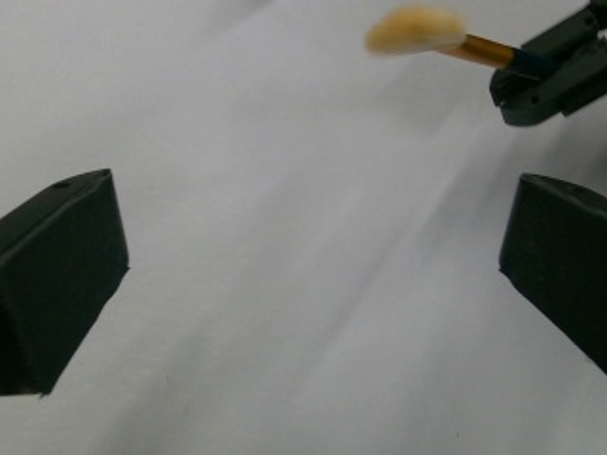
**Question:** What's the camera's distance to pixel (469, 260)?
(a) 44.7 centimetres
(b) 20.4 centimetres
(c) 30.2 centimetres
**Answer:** b

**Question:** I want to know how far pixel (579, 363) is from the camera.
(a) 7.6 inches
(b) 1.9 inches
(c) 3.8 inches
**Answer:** a

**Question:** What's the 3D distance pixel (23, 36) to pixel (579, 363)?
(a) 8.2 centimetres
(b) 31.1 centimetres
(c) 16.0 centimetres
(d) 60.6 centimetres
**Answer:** b

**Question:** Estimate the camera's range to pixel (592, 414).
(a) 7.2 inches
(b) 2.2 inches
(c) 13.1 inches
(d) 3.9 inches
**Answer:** a

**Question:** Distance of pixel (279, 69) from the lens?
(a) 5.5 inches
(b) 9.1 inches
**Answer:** b

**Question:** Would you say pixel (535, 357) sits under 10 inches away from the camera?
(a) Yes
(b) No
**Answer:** a

